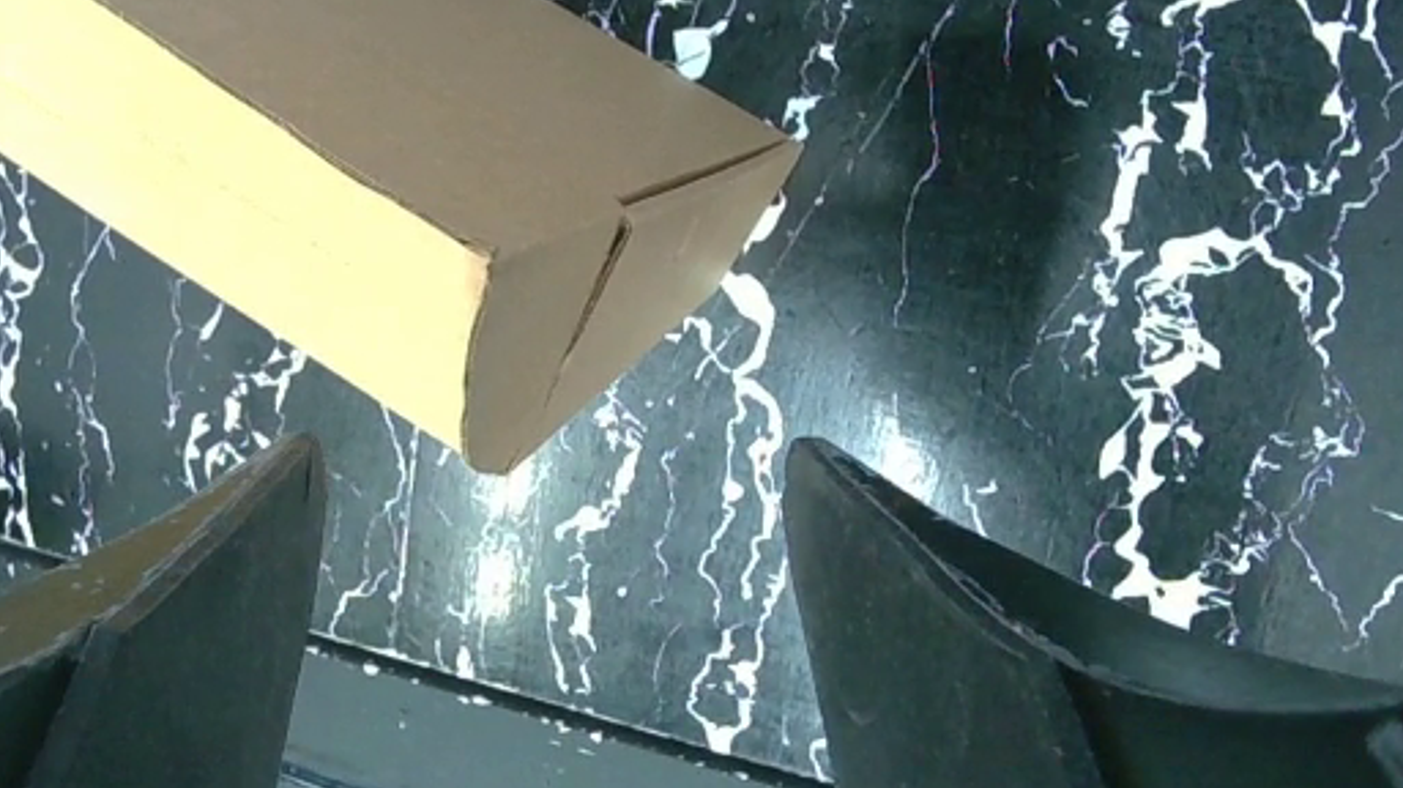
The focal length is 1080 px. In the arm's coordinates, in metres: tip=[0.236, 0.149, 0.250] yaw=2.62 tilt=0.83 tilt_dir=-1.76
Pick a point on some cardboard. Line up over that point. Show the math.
Cardboard: at (422, 171)
Where the gripper would land: (796, 310)
Error right in the picture ≈ -0.036 m
Error up in the picture ≈ 0.041 m
Picture right, in the arm's axes = (cos(yaw), sin(yaw)) = (cos(2.62), sin(2.62)) = (-0.867, 0.498)
Picture up, in the arm's axes = (-sin(yaw), cos(yaw)) = (-0.498, -0.867)
Move = error right × picture right + error up × picture up = -0.036 × (-0.867, 0.498) + 0.041 × (-0.498, -0.867) = (0.011, -0.053) m
Target = tip + move = (0.236, 0.149) + (0.011, -0.053) = (0.247, 0.096) m
Distance to move = √(0.011² + (-0.053)²) = 0.054 m
Already lined up (within 0.02 m)? 0.054 ≥ 0.02, so no
